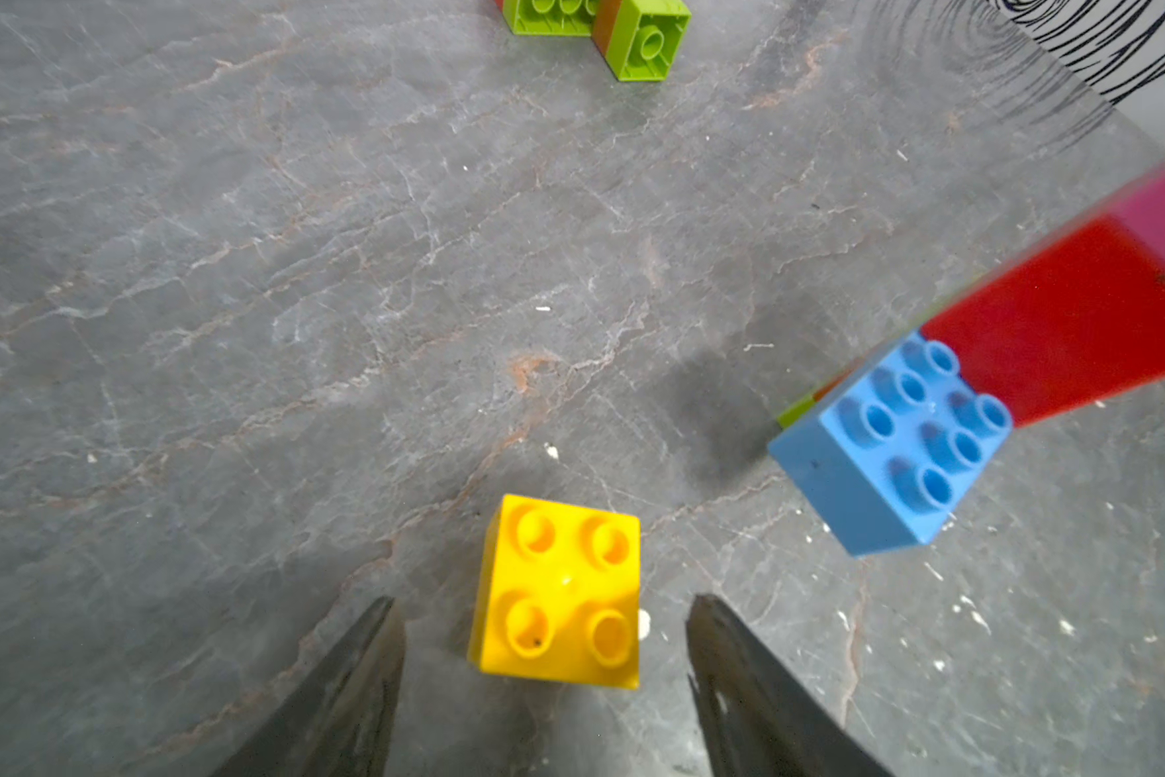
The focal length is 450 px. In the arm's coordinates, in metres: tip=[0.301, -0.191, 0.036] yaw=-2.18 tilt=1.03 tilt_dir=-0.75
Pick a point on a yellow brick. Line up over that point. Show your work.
Yellow brick: at (561, 595)
Where the gripper would land: (545, 634)
Error right in the image ≈ 0.001 m
Error up in the image ≈ 0.006 m
Image right, in the arm's axes = (cos(yaw), sin(yaw)) = (cos(-2.18), sin(-2.18)) = (-0.572, -0.820)
Image up, in the arm's axes = (-sin(yaw), cos(yaw)) = (0.820, -0.572)
Move = error right * image right + error up * image up = 0.001 * (-0.572, -0.820) + 0.006 * (0.820, -0.572) = (0.004, -0.004) m
Goal = tip + move = (0.301, -0.191) + (0.004, -0.004) = (0.305, -0.195) m
Length of the move = sqrt(0.004^2 + (-0.004)^2) = 0.006 m
Lined up to begin with (within 0.02 m)? 0.006 < 0.02, so yes
